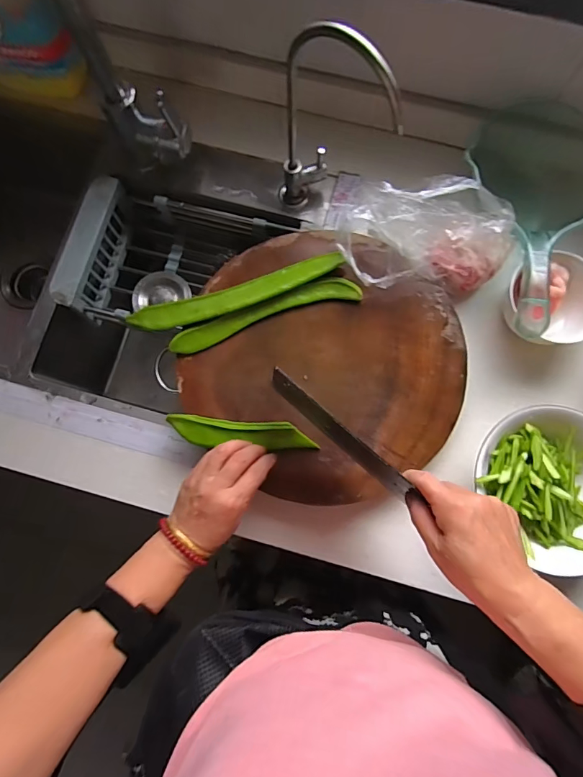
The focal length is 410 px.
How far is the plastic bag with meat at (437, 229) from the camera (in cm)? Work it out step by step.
Edges: (339, 236), (514, 236)
Actual span ≈ 20.0 cm
Apparent span = 514 − 339 = 175 px
Depth = focal length × actual span / apparent span = 410 × 20.0 / 175 = 46.9 cm
